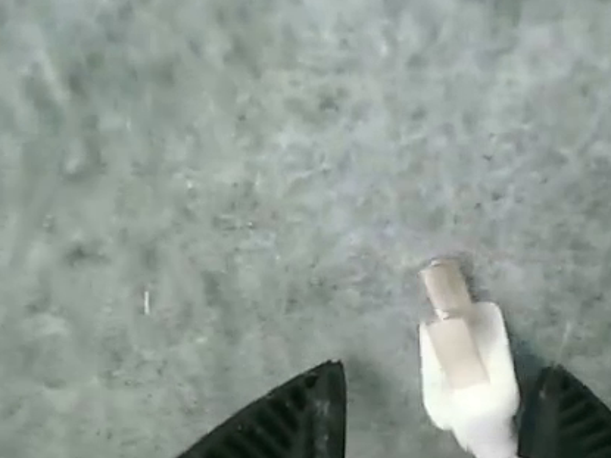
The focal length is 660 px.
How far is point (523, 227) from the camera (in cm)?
11.6
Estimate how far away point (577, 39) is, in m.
0.101
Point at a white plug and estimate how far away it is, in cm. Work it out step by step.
Position in the image: (468, 377)
Edges: (423, 388), (514, 375)
Size in the image = √((514 − 423)² + (388 − 375)²) = 92 px
True size ≈ 1.7 cm
Depth = focal length × true size / size in the image = 660 × 1.7 / 92 = 12.2 cm
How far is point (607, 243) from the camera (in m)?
0.117
